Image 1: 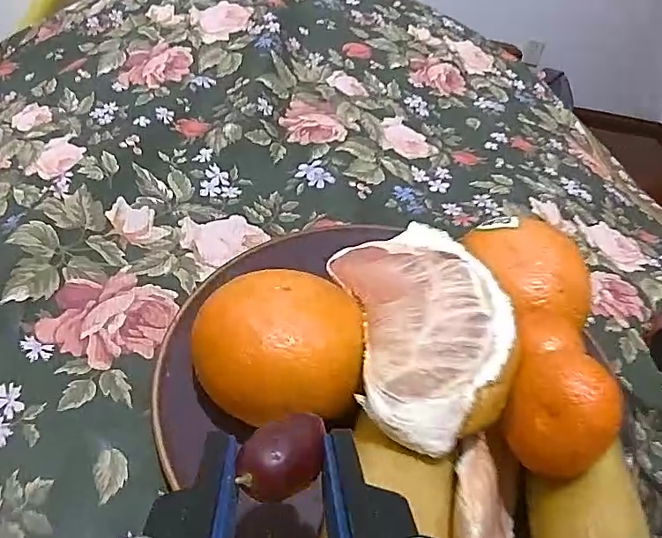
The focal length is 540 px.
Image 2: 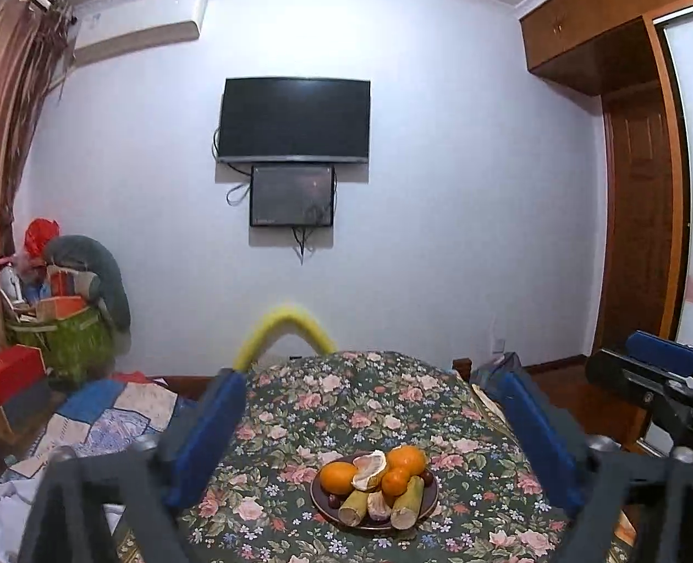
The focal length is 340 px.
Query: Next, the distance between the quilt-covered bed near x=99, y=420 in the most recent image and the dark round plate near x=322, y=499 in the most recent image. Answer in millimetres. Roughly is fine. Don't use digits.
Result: Seven hundred seventy-six millimetres
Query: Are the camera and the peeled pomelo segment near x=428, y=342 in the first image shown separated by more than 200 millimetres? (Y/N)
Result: N
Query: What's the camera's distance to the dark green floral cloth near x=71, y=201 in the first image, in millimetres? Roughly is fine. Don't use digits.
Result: Two hundred fifty-eight millimetres
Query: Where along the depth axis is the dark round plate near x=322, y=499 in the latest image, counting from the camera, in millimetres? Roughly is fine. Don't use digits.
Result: Four hundred twenty-seven millimetres
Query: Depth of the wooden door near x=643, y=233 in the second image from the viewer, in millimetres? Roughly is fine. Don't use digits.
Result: One thousand five hundred five millimetres
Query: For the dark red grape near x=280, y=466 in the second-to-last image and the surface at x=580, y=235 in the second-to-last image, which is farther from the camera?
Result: The surface at x=580, y=235 in the second-to-last image
